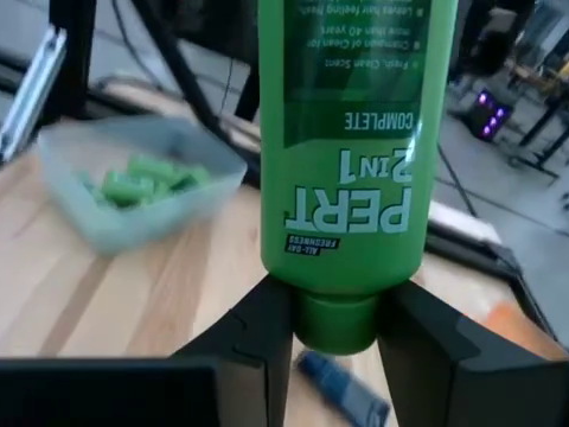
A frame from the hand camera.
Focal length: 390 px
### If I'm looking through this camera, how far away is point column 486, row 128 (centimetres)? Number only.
477.3

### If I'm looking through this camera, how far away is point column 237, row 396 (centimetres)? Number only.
4.4

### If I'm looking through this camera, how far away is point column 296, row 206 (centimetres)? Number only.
7.7

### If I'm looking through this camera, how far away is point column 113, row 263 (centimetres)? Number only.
37.9

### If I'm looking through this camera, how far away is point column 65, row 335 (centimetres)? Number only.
31.2

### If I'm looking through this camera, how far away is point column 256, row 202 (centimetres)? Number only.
54.3

